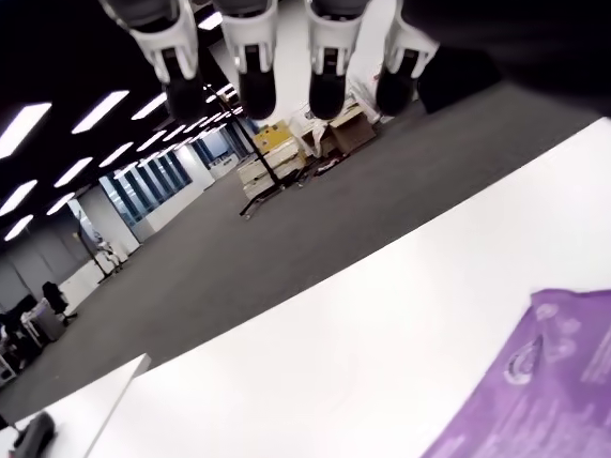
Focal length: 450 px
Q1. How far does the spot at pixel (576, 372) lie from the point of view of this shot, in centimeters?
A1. Depth: 9 centimeters.

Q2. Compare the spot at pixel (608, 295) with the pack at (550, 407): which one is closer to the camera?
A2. The pack at (550, 407).

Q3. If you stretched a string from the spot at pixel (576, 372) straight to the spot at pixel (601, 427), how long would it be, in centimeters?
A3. Close to 2 centimeters.

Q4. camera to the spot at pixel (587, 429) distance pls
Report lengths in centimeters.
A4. The depth is 7 centimeters.

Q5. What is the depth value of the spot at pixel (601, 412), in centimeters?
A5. Its depth is about 7 centimeters.

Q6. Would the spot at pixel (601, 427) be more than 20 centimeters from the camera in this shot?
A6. No

